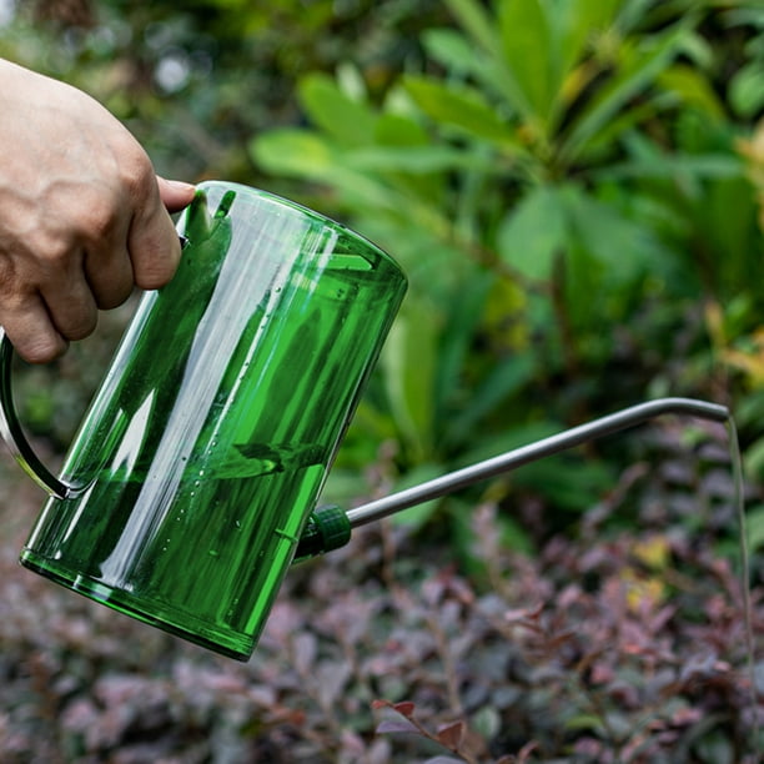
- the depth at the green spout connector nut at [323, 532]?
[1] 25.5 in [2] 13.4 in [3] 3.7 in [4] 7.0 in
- 1
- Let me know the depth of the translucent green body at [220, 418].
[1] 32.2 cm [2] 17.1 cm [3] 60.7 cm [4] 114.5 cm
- 3
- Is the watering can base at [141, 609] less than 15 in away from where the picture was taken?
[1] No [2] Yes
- 1
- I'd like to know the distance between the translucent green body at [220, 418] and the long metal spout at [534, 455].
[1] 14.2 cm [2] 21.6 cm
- 1
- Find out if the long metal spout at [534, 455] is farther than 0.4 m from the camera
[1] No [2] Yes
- 2
